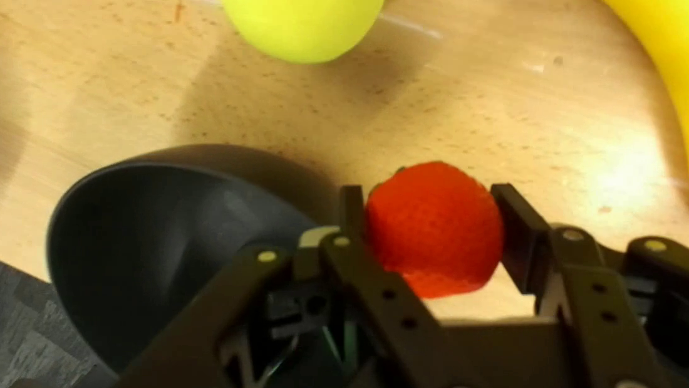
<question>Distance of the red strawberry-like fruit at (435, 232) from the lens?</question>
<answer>About 135 millimeters</answer>
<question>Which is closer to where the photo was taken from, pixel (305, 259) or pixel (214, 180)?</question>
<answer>Pixel (305, 259)</answer>
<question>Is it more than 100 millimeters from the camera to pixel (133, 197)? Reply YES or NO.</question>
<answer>YES</answer>
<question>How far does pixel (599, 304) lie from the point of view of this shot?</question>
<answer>About 89 millimeters</answer>
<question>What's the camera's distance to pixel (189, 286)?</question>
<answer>About 285 millimeters</answer>
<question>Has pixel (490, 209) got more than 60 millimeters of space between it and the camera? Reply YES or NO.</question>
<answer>YES</answer>
